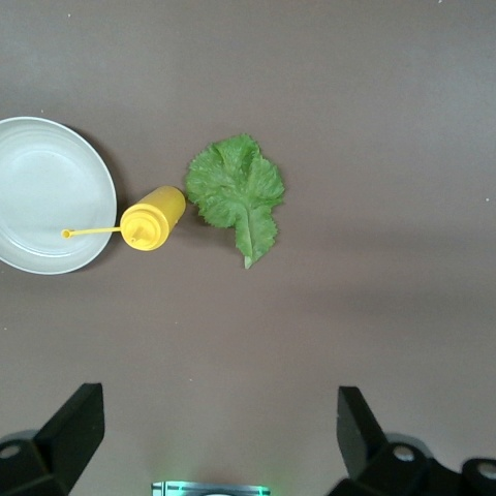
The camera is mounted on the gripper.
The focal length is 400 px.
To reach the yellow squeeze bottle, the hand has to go left.
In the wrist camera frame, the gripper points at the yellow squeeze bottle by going up.
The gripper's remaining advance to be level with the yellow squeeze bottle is 225 mm.
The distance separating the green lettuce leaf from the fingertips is 371 mm.
